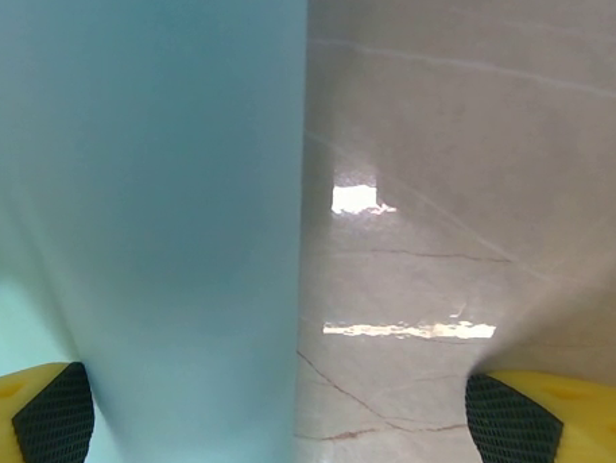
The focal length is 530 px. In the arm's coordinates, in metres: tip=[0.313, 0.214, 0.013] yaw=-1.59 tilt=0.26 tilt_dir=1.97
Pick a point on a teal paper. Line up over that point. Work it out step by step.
Teal paper: at (78, 31)
Where the gripper would land: (290, 372)
Error right in the image ~ -0.028 m
Error up in the image ~ 0.060 m
Image right, in the arm's axes = (cos(yaw), sin(yaw)) = (cos(-1.59), sin(-1.59)) = (-0.019, -1.000)
Image up, in the arm's axes = (-sin(yaw), cos(yaw)) = (1.000, -0.019)
Move = error right * image right + error up * image up = -0.028 * (-0.019, -1.000) + 0.060 * (1.000, -0.019) = (0.061, 0.027) m
Goal = tip + move = (0.313, 0.214) + (0.061, 0.027) = (0.374, 0.241) m
Length of the move = sqrt(0.061**2 + 0.027**2) = 0.067 m
Lined up before the move (within 0.02 m)? 0.067 >= 0.02, so no
